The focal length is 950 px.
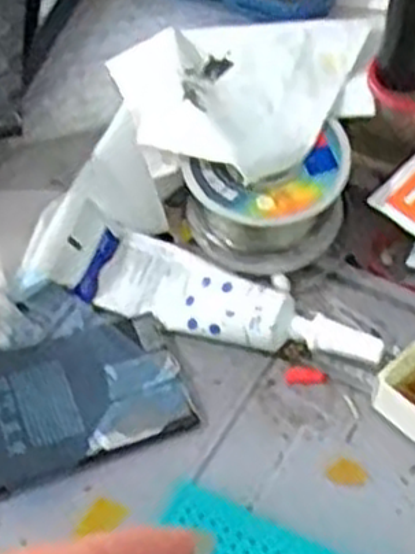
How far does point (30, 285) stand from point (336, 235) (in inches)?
4.13

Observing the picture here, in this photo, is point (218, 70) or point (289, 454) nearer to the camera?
point (289, 454)

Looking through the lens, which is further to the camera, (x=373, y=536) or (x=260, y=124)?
(x=260, y=124)

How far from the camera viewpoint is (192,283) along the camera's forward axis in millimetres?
313

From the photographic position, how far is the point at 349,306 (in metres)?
0.320

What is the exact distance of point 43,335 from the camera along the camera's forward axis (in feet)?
1.015

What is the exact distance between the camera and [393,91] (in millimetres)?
326

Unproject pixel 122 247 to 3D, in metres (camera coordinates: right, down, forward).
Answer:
(-0.029, -0.010, 0.324)

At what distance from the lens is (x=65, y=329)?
31.3 centimetres

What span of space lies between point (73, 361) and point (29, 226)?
5.2 cm

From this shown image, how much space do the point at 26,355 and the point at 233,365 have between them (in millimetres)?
66

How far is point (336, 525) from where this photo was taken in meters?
0.270

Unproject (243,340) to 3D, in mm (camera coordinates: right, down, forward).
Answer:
(11, 21, 303)

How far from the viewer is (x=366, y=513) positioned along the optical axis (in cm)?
27.2

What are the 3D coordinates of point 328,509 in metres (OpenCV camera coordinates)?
(0.035, 0.068, 0.273)

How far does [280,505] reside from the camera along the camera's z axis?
275 mm

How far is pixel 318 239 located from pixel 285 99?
48 mm

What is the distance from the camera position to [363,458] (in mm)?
284

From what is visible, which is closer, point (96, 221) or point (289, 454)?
point (289, 454)

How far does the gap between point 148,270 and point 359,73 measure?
0.099m

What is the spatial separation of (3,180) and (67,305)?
5.5 cm
